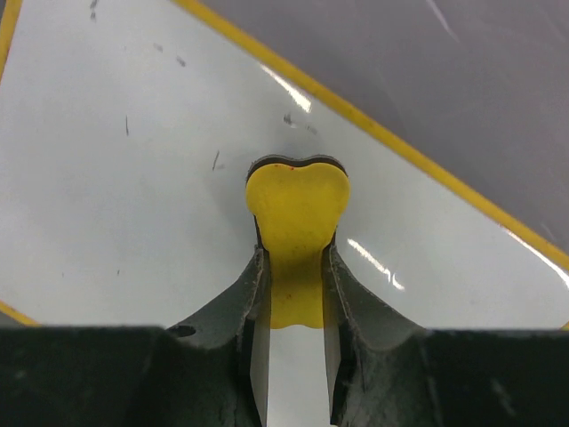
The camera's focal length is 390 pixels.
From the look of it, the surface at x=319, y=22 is 259 mm from the camera.
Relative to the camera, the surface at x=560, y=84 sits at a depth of 157 mm.
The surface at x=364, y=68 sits 250 mm from the camera.
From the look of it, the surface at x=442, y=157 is 238 mm from the camera.
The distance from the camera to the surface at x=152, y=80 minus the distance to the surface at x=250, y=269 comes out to 51 mm.
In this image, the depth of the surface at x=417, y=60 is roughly 211 mm.
